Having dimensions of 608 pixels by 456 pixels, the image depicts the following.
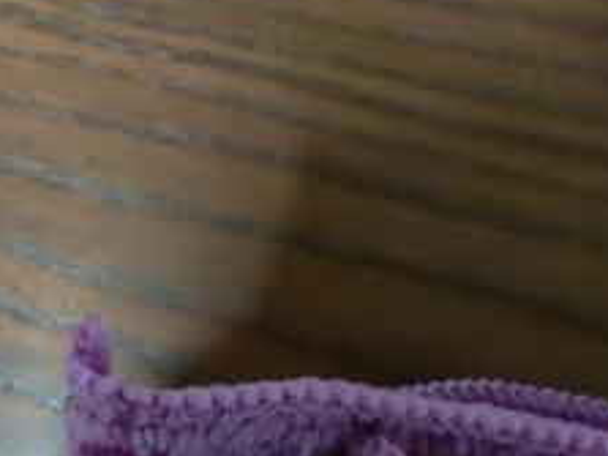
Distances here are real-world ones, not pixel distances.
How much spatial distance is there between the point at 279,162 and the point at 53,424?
59mm

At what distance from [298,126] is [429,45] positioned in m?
0.025

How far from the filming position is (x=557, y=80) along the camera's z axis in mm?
156

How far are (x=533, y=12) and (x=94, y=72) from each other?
0.074 m

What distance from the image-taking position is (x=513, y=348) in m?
0.152

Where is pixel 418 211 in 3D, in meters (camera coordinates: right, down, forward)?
(0.018, -0.003, 0.153)

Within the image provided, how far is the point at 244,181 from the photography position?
0.494 feet

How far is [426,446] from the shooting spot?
13.3 centimetres

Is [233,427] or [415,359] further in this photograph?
[415,359]

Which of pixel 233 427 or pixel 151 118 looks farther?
pixel 151 118

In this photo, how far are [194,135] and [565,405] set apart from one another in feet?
0.236

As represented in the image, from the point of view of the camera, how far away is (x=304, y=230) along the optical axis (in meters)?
0.151

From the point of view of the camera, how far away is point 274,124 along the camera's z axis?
15.2 cm

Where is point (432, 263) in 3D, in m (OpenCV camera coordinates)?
(0.020, 0.006, 0.152)

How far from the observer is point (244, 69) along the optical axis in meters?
0.152

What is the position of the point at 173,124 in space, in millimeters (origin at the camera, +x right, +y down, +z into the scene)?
(-23, -18, 150)

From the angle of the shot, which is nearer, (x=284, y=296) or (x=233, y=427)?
(x=233, y=427)

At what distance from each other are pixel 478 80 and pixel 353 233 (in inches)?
1.28

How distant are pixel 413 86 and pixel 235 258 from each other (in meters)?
0.041

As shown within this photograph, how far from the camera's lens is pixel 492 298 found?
0.501 ft

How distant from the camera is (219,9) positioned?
0.499 feet
